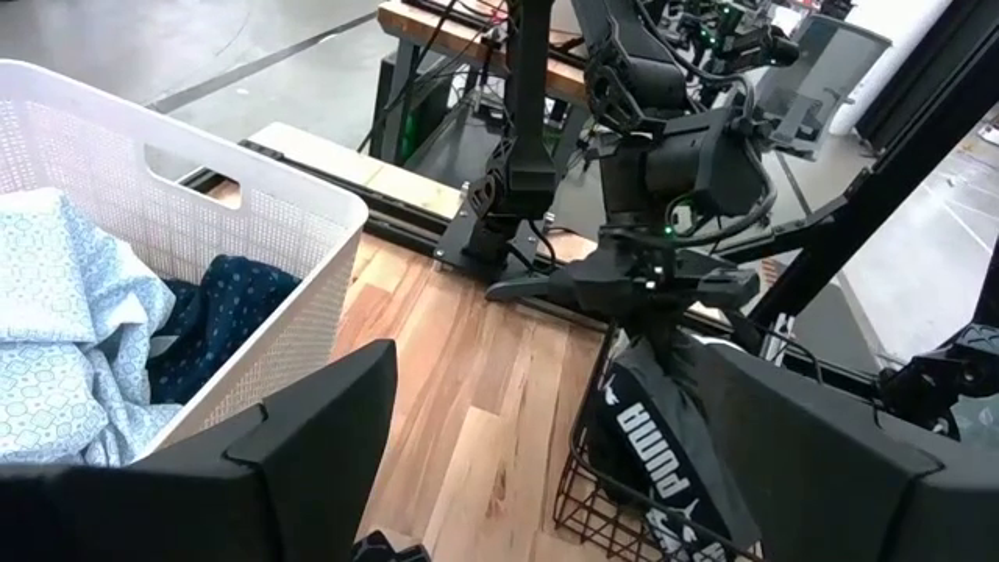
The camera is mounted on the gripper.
### you're the gripper. is the light blue cloth at (85, 298) less than 20 centimeters from your fingertips? True or false?
False

### you're the gripper. is the navy dotted cloth at (223, 306) less than 17 centimeters from your fingertips? True or false?
False

